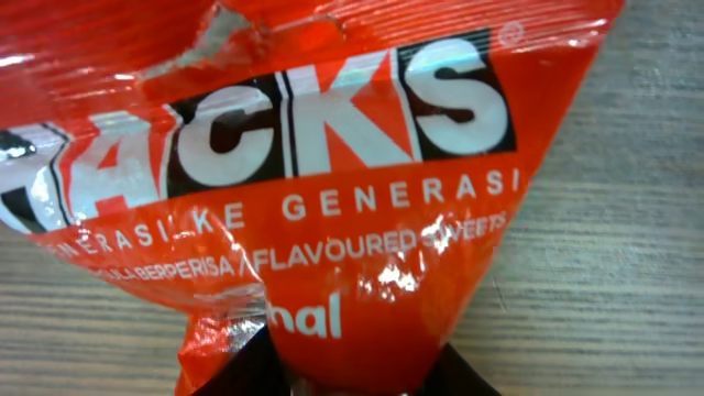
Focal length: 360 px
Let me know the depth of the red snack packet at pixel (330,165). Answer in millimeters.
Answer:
Approx. 68 millimeters.
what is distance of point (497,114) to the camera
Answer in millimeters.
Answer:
Approx. 69 millimeters.
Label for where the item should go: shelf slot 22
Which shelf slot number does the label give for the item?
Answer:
The label gives shelf slot 22.
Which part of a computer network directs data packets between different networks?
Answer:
A router
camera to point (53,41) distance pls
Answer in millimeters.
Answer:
Approx. 82 millimeters.
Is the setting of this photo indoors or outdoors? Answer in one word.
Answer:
Indoors
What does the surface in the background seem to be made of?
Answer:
It seems to be made of wood or a wood-look material.
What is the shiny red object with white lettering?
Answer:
It is a packet of Hacks flavoured sweets.
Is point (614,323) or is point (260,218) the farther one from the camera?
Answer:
Point (614,323).
